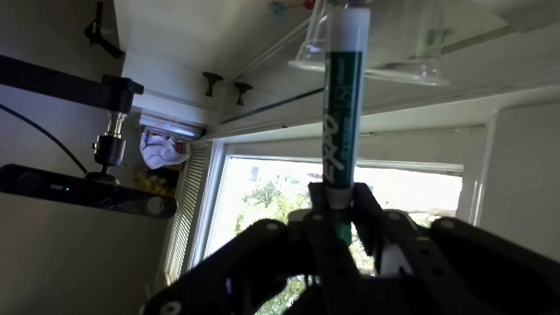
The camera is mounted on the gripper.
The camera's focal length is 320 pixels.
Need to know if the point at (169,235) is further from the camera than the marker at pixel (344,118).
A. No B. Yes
B
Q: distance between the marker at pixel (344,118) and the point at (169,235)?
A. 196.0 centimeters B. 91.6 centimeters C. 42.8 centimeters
A
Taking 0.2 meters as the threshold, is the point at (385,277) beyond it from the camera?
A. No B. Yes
A
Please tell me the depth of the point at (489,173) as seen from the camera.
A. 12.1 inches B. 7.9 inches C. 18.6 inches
A
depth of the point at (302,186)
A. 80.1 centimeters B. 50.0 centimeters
A
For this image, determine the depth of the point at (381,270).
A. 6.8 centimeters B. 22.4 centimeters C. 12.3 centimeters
C
